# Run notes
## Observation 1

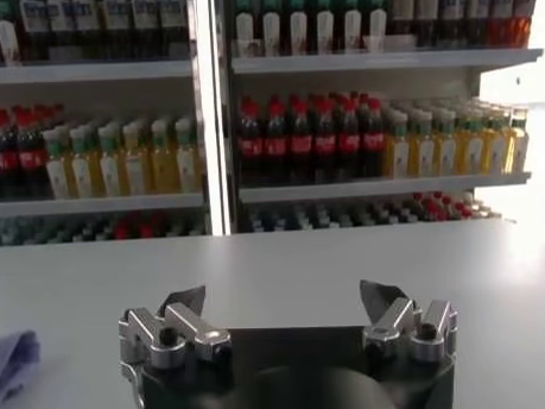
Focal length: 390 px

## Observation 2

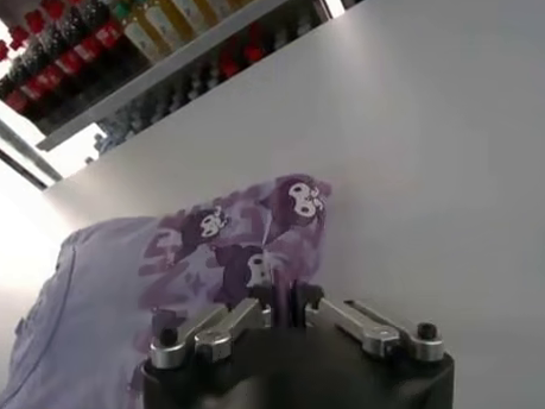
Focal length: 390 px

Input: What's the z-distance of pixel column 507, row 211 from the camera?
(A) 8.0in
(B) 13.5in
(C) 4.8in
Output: (A)
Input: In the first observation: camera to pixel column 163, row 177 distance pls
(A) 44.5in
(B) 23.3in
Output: (A)
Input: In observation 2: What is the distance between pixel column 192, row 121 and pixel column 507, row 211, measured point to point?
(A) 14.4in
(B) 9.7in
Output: (A)
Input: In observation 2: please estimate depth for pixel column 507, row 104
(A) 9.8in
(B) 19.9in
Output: (A)
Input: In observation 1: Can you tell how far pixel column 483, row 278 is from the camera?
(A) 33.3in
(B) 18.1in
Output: (B)
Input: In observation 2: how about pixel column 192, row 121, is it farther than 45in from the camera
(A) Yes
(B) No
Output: (B)
